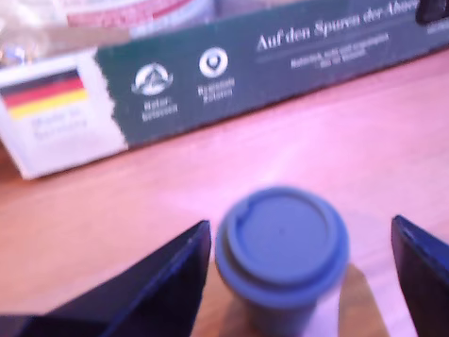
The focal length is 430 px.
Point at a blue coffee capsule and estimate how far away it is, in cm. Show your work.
Pixel: (281, 251)
Edges: (241, 301), (322, 199)
Size in pixels = sqrt((322 - 241)^2 + (301 - 199)^2) = 130 px
True size ≈ 3.4 cm
Depth = focal length * true size / size in pixels = 430 * 3.4 / 130 = 11.2 cm
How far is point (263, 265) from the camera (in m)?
0.105
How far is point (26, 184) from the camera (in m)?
0.178
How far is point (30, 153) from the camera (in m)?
0.168
